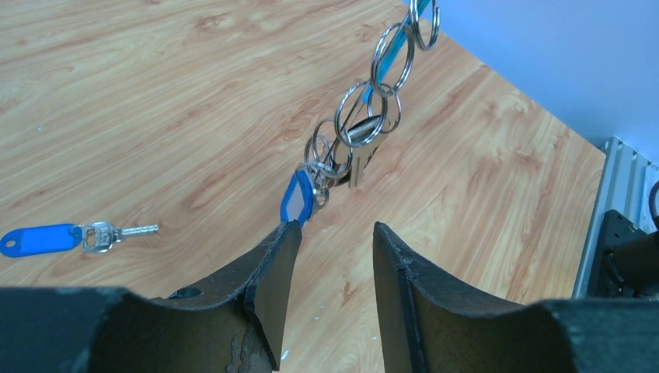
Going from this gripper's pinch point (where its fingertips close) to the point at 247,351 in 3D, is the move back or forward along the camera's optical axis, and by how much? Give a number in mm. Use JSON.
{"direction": "back", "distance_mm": 80}

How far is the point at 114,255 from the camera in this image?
0.853ft

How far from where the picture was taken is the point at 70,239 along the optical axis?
0.253 metres

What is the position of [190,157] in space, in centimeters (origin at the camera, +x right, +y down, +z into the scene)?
(-14.0, -3.1, 32.5)

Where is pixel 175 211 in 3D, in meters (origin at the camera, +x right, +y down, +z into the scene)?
(-0.140, 0.019, 0.293)

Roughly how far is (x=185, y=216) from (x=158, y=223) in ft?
0.072

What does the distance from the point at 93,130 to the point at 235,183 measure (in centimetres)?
13.8

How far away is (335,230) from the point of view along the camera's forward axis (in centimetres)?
33.2

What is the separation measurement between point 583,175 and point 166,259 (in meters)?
0.582

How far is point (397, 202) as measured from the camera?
375 millimetres

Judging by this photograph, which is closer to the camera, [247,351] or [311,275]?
[247,351]

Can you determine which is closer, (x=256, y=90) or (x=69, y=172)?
(x=69, y=172)

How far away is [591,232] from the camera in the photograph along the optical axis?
1.479ft

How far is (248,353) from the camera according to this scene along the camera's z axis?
70mm

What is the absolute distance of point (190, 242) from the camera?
0.928ft

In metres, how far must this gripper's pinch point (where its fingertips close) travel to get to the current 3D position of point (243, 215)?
0.182

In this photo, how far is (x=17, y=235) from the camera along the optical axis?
0.244 m

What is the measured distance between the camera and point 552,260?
15.83 inches

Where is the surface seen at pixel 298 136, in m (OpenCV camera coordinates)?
(-0.041, -0.060, 0.380)

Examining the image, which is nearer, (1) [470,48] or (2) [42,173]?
(2) [42,173]

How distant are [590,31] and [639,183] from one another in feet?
0.864

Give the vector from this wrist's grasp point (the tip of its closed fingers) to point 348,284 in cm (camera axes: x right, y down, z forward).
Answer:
(1.3, 6.9, 15.8)

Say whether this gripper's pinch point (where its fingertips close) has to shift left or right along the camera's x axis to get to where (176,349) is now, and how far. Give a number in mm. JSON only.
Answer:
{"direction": "left", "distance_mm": 20}

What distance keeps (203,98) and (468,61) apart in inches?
18.00

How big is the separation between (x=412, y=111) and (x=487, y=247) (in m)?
0.205

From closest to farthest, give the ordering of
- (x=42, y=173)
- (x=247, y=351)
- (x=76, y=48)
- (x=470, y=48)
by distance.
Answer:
1. (x=247, y=351)
2. (x=42, y=173)
3. (x=76, y=48)
4. (x=470, y=48)

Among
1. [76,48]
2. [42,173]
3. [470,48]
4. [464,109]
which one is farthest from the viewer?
[470,48]
